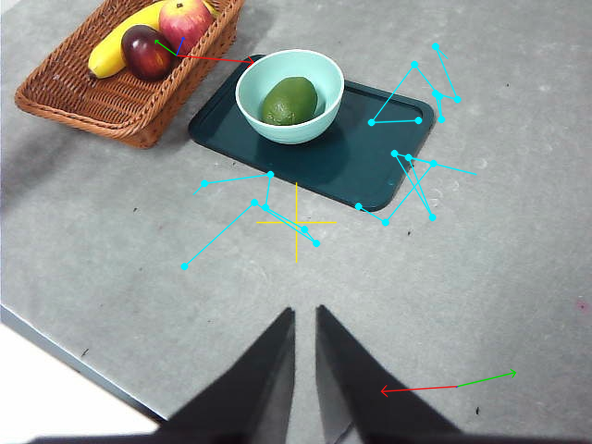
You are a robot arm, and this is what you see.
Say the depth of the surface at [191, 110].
I'd say 545 millimetres.
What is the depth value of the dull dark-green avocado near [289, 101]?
459 millimetres.
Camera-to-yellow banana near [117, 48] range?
Somewhere near 541 millimetres.
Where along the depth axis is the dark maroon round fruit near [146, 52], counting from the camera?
Roughly 520 millimetres.
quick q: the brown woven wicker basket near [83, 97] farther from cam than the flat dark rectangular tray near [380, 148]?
Yep.
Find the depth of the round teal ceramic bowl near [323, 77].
485 millimetres.
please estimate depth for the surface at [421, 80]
Looks like 525 millimetres.
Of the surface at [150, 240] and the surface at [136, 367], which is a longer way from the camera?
That's the surface at [150, 240].
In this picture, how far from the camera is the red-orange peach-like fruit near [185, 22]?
Depth: 523 millimetres.
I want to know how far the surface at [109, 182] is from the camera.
About 496 millimetres from the camera.
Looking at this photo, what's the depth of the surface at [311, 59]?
Estimated at 485 millimetres.
